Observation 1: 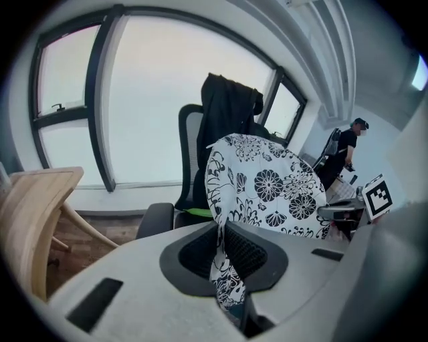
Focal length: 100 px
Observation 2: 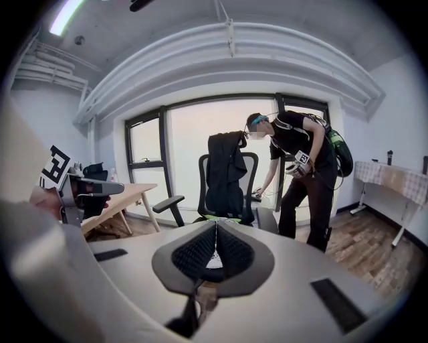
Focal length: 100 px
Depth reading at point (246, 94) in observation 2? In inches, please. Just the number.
42.0
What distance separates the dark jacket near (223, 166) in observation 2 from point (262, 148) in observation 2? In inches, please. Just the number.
27.5
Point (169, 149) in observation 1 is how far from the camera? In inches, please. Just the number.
35.3
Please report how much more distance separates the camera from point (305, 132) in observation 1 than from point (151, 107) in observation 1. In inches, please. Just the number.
24.7
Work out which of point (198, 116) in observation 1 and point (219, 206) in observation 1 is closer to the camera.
point (219, 206) in observation 1
